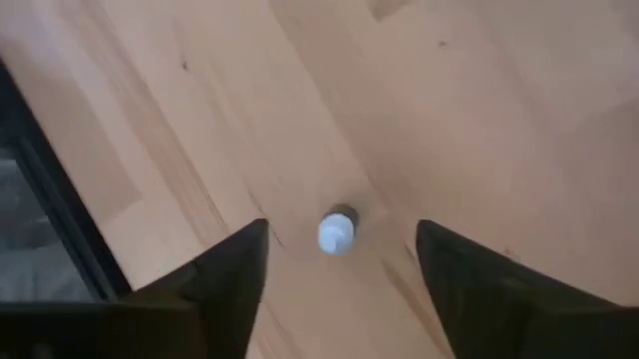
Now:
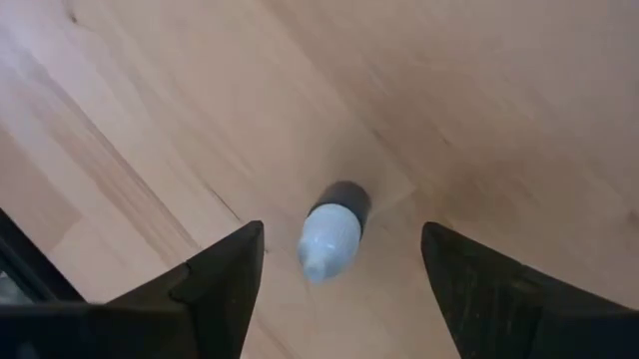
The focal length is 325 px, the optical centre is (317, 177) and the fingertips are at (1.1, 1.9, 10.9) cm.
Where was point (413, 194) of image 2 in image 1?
[386, 218]
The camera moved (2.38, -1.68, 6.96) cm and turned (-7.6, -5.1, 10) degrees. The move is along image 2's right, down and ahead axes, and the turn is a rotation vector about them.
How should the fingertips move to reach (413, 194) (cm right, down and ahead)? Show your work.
In image 1: (386, 218)
Lens distortion: small
With the camera's turn undone = (386, 218) rotated by (7.6, 5.1, -10) degrees = (419, 160)
Disparity in y = 160 - 194 = -34 px
Pixels from centre = 160 - 177 = -17 px
Depth = (focal length * move down - pixels from centre * move ahead) / disparity = (325 * (-1.68) - (-17) * 6.96) / (-34) = (-546 - (-118.32)) / (-34) = -427.68 / (-34) = 12.6 cm
Right of the camera = (x - centre x) * depth / focal length = (413 - 317) * 12.6 / 325 = 3.7 cm
Down from the camera = (y - centre y) * depth / focal length = (194 - 177) * 12.6 / 325 = 0.7 cm
Offset = (right, down, depth) - fingertips = (3.7, 0.7, 12.6) - (1.1, 1.9, 10.9) = (2.6, -1.2, 1.7) cm
If I closed now, would that point be between the fingertips? no
